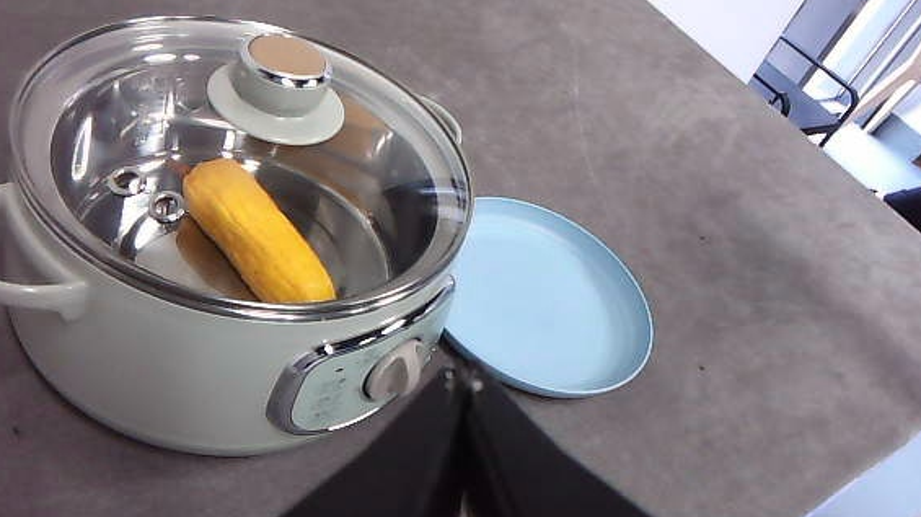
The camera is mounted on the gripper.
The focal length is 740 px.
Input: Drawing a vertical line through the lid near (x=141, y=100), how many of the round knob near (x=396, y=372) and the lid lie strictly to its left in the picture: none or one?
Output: none
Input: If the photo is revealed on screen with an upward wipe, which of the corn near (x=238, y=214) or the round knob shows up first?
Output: the round knob
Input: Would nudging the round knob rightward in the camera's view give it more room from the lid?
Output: yes
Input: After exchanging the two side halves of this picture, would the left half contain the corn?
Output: no
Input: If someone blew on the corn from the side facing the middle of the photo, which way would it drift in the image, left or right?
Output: left
